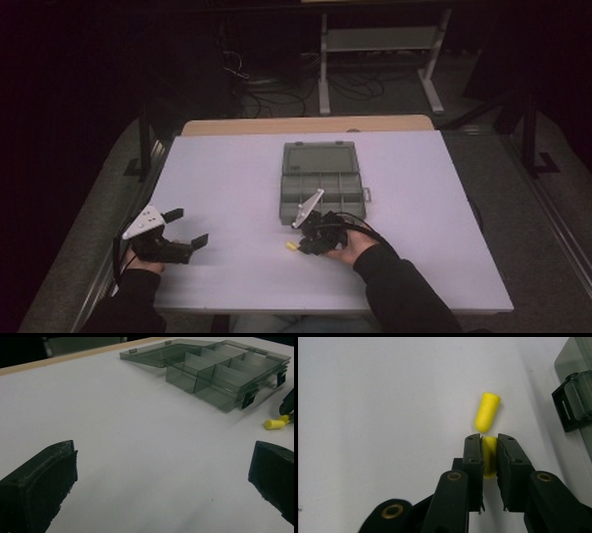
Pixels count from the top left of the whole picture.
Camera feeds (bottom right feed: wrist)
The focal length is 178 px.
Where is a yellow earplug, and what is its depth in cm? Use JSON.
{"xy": [490, 459], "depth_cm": 9.1}
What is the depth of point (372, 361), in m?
0.137
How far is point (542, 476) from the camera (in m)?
0.067
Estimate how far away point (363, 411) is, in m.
0.127
